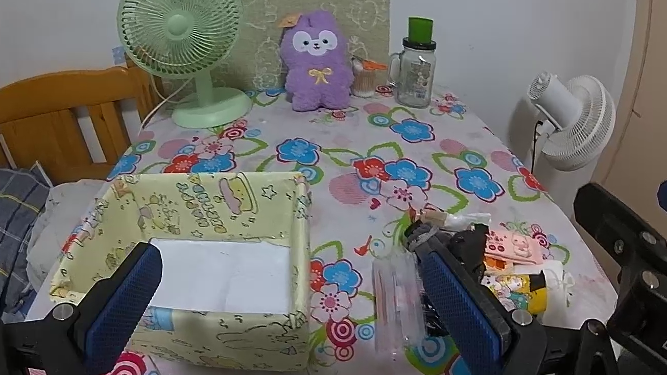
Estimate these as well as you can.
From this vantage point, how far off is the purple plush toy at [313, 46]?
Looks like 60.9 cm.

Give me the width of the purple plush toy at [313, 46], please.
Maybe 13.0 cm.

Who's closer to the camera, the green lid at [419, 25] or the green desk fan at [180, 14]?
The nearer one is the green desk fan.

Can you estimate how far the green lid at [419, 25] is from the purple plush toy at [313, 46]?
roughly 22.0 cm

